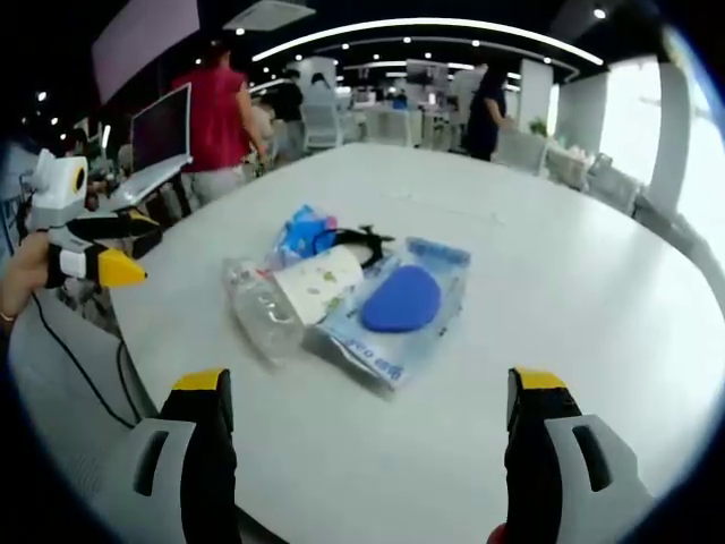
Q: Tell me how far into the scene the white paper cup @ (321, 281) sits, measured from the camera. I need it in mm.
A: Approximately 223 millimetres
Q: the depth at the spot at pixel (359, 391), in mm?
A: Approximately 195 millimetres
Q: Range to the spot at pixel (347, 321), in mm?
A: Approximately 249 millimetres
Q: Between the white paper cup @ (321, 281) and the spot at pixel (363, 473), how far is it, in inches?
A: Approximately 6.9 inches
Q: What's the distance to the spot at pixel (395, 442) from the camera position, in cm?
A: Approximately 15.7 centimetres
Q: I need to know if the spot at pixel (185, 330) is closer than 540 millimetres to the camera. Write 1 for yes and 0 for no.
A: 1
